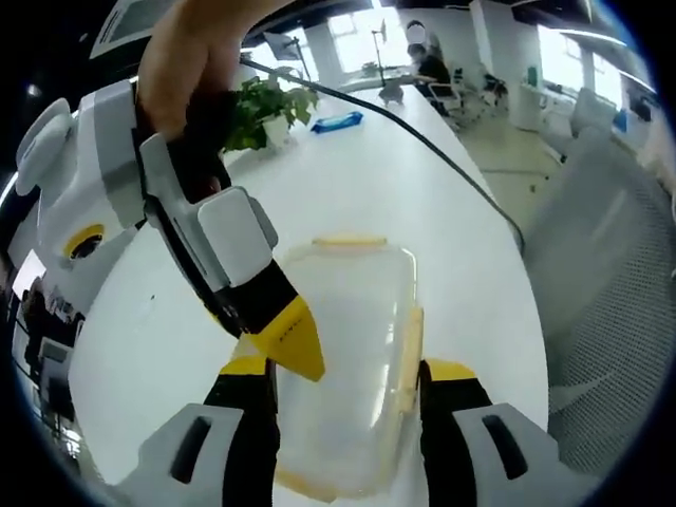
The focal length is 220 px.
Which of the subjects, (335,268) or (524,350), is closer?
(524,350)

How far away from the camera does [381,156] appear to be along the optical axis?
17.25 inches

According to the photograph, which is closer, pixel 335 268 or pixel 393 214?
pixel 335 268

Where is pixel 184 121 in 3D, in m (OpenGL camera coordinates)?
(-0.064, 0.053, -0.061)

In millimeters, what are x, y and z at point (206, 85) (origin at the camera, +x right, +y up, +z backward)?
(-63, 76, -65)

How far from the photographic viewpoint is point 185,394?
0.576ft

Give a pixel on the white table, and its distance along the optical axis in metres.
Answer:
(370,169), 0.409 metres

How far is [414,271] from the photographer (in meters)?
0.230

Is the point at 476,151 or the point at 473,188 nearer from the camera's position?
the point at 473,188

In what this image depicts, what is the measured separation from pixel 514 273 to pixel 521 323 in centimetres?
6.1

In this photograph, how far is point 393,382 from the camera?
15.9cm

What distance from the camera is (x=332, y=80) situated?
361.1cm

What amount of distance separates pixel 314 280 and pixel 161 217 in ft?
0.594

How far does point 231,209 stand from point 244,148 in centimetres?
73.5

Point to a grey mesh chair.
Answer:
(613, 265)

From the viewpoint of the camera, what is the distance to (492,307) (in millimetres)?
177

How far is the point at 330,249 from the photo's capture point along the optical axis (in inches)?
10.97

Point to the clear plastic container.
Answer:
[354,349]

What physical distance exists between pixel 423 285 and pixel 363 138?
473 millimetres

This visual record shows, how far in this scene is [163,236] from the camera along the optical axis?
107 millimetres

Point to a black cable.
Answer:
(410, 128)

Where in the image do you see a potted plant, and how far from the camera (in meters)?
[270,111], 0.553 meters
